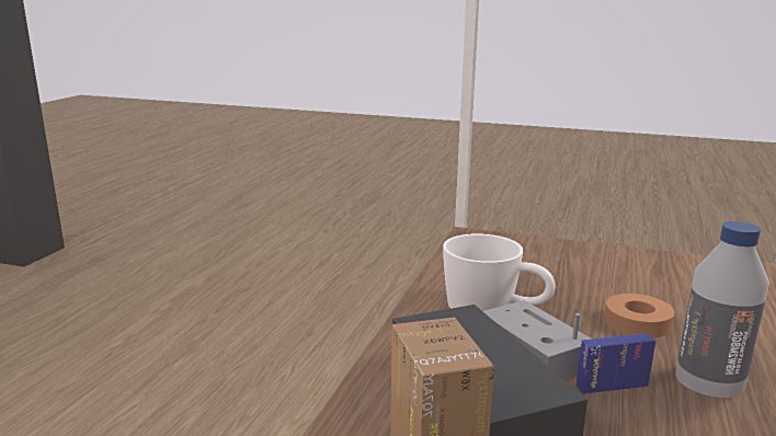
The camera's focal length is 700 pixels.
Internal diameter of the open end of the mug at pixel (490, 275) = 8.3cm
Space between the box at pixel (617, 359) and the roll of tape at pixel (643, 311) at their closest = 8.7cm
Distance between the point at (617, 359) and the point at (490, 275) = 16.9cm
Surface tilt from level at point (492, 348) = 0 degrees
